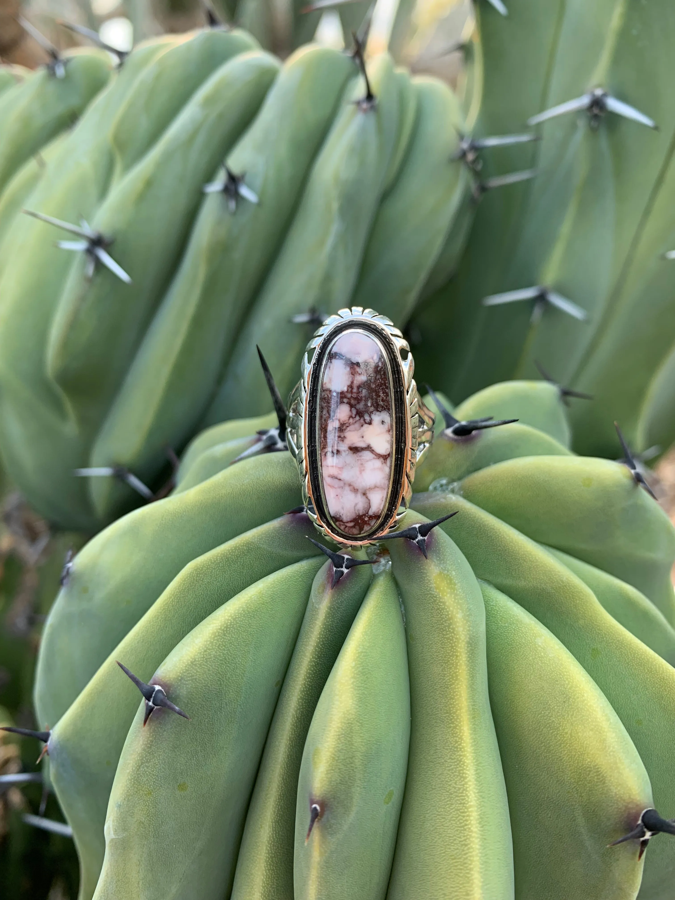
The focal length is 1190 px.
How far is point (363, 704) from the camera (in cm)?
14.2
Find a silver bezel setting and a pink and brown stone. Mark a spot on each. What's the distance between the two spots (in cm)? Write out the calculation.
Silver bezel setting: pixel (411, 419), depth ≈ 15.6 cm
Pink and brown stone: pixel (355, 432), depth ≈ 15.1 cm
Difference in the image plane ≈ 0.8 cm
Depth difference = 15.6 - 15.1 = 0.5 cm
Total distance = √(difference in the image plane² + depth difference²) = √(0.8² + 0.5²) = 0.9 cm
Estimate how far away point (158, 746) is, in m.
0.146
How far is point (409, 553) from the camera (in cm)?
15.4
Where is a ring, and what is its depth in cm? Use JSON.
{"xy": [356, 427], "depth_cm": 15.1}
